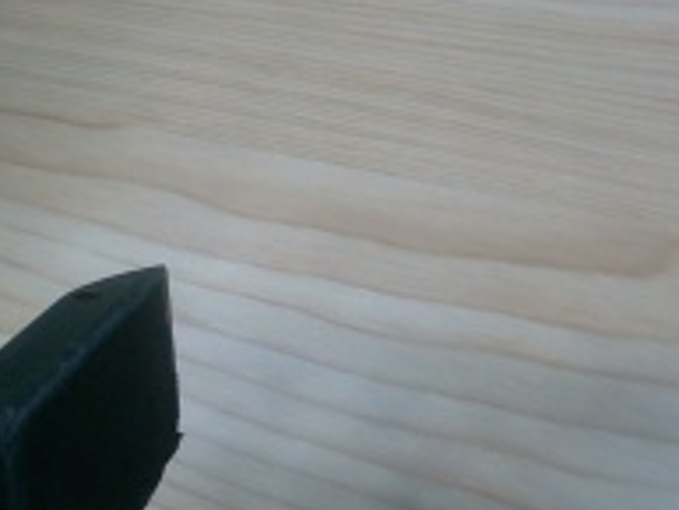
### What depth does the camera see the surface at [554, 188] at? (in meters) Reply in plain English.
The z-distance from the camera to the surface at [554, 188] is 0.163 meters.

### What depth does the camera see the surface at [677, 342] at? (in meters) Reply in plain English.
The z-distance from the camera to the surface at [677, 342] is 0.137 meters.

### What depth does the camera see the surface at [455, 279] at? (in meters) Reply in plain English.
The z-distance from the camera to the surface at [455, 279] is 0.151 meters.

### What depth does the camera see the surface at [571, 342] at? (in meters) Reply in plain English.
The z-distance from the camera to the surface at [571, 342] is 0.139 meters.

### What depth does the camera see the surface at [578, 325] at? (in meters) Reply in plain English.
The z-distance from the camera to the surface at [578, 325] is 0.141 meters.

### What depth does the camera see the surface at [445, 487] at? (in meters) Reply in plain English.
The z-distance from the camera to the surface at [445, 487] is 0.125 meters.

